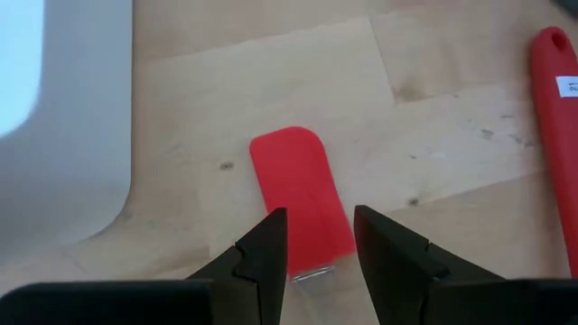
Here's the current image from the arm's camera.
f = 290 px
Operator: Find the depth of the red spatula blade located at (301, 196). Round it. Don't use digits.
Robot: thirteen centimetres
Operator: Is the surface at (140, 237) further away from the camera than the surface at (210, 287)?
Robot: yep
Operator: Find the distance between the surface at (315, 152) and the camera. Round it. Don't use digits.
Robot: thirteen centimetres
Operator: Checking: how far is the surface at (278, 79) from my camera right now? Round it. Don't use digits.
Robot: thirteen centimetres
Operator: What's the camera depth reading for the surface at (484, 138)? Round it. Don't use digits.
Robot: fourteen centimetres
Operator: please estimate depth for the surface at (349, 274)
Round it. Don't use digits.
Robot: thirteen centimetres
